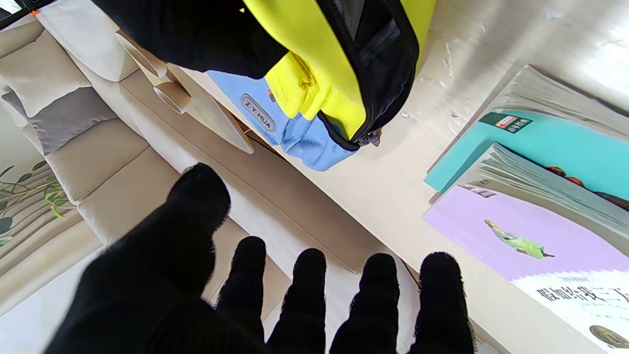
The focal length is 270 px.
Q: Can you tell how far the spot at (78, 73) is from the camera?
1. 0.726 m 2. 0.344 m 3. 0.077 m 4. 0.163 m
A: 1
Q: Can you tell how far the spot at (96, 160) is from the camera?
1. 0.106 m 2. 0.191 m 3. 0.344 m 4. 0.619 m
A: 4
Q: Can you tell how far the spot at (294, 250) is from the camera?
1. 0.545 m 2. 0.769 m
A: 1
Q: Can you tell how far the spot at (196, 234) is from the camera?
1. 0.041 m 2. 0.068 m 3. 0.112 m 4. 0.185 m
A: 2
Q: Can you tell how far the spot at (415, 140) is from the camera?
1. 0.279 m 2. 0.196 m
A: 1
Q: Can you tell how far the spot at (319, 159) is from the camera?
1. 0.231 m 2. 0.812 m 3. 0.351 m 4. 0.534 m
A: 3
